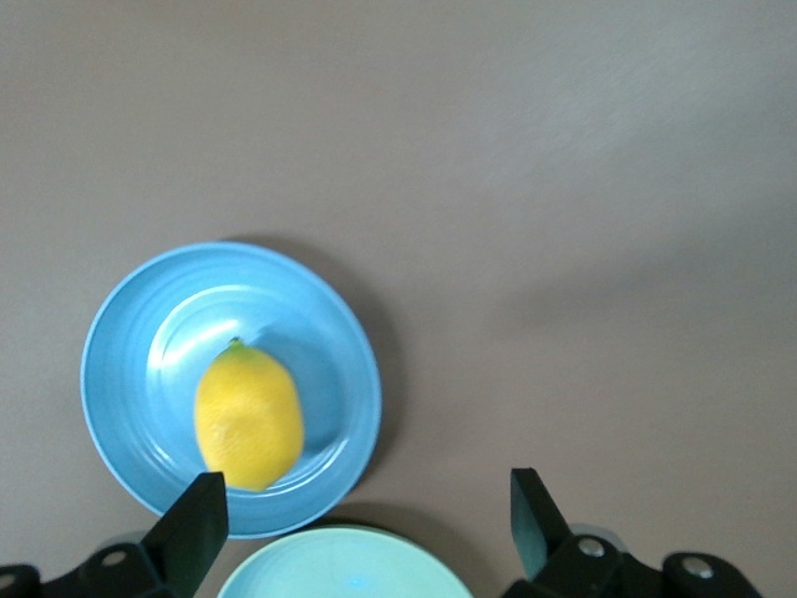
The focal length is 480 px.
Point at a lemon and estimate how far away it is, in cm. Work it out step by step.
Position in the image: (247, 411)
Endpoints: (201, 381), (296, 457)
Apparent size = √((296 − 201)² + (457 − 381)²) = 122 px
True size ≈ 7.1 cm
Depth = focal length × true size / apparent size = 480 × 7.1 / 122 = 27.9 cm
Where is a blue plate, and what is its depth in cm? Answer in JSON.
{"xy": [176, 312], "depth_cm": 31.0}
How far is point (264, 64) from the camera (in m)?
0.294
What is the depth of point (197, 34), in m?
0.294
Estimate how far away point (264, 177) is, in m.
0.304
